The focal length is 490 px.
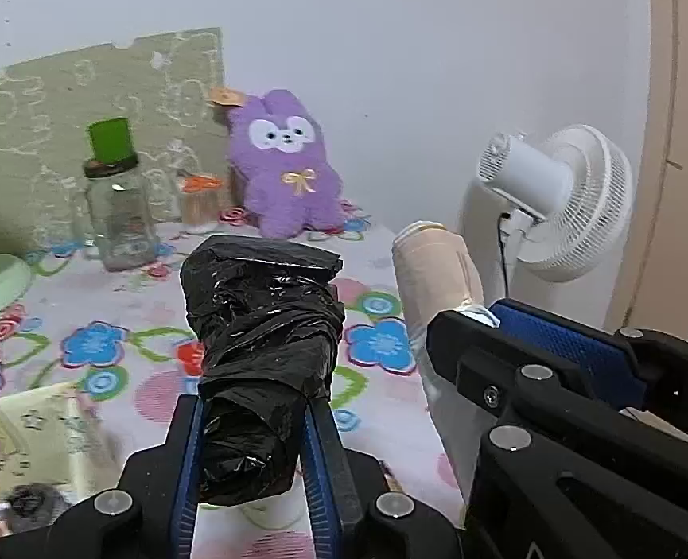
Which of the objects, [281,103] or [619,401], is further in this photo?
[281,103]

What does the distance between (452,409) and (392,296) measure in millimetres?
390

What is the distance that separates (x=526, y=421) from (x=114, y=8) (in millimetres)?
691

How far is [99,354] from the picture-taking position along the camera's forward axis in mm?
428

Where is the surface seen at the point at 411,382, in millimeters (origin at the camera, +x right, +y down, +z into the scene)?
(58, 86, 404)

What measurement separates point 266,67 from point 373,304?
0.404m

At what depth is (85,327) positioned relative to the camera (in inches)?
18.38

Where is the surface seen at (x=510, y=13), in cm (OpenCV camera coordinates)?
(34.2, -49.9, 80.6)

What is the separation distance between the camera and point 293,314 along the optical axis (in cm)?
14.6

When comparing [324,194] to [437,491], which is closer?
[437,491]

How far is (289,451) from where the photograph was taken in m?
0.105

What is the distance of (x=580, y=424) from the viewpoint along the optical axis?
76 mm

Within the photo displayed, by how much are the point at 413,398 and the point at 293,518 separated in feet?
0.471

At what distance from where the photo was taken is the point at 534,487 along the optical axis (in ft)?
0.204

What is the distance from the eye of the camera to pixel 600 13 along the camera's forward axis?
0.898 m

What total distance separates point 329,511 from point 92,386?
1.260 feet

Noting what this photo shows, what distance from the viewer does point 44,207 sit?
24.32 inches

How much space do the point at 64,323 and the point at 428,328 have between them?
470 mm

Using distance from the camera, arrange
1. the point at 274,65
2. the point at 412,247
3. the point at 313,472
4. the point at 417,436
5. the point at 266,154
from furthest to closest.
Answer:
1. the point at 274,65
2. the point at 266,154
3. the point at 417,436
4. the point at 412,247
5. the point at 313,472

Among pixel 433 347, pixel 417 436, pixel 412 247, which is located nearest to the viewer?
pixel 433 347

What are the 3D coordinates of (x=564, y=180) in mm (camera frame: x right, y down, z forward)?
(385, -167, 773)

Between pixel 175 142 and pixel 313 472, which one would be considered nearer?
pixel 313 472

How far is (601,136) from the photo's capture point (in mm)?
742
